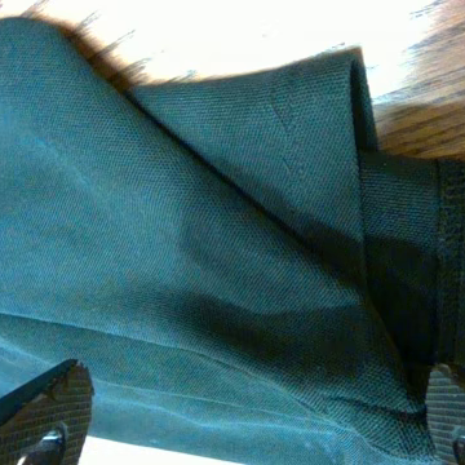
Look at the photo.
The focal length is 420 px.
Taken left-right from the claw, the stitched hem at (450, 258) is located 5 cm right.
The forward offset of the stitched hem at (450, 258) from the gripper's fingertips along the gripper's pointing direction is 3 cm.
